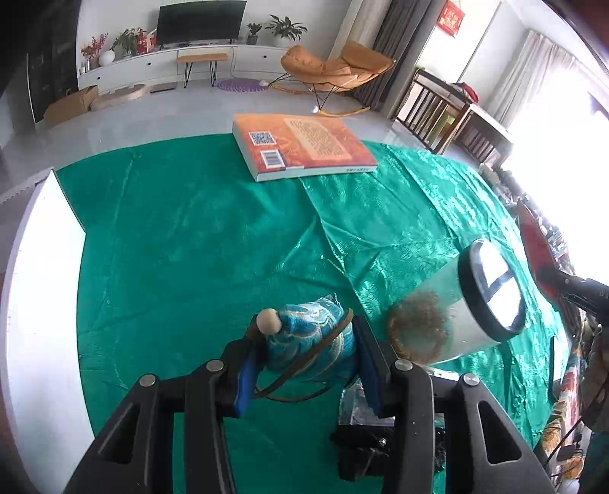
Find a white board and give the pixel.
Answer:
[42, 266]

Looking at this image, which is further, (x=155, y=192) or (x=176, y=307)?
(x=155, y=192)

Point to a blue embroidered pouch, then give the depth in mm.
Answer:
(308, 342), 84 mm

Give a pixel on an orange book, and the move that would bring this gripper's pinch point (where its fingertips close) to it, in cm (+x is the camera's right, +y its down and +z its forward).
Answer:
(300, 146), offset (-1.0, -19.2, 16.8)

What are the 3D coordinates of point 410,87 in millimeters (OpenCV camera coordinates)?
(976, -1657, 1631)

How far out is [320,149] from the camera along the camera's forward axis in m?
0.309

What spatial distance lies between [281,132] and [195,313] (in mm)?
268

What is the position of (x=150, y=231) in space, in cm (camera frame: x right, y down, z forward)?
(-15.8, -2.9, 19.7)

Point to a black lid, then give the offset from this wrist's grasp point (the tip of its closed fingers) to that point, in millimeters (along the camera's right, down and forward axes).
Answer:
[490, 285], offset (125, -18, -6)

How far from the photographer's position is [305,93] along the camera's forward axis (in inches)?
69.39

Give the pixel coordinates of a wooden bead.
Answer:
(268, 321)

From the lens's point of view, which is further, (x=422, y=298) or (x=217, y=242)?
(x=217, y=242)

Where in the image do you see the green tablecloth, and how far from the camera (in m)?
[190, 247], 0.202 m

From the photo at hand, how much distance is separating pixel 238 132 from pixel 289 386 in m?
0.316

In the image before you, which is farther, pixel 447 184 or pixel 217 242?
pixel 447 184

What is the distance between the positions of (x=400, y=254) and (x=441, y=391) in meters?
0.222

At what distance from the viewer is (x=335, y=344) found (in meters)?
0.089

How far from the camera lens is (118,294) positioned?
0.157 meters

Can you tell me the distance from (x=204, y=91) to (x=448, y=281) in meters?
2.214

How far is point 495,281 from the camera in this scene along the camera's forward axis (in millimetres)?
128

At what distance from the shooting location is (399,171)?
0.387 m

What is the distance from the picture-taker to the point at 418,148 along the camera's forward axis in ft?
5.859

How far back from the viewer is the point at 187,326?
166mm
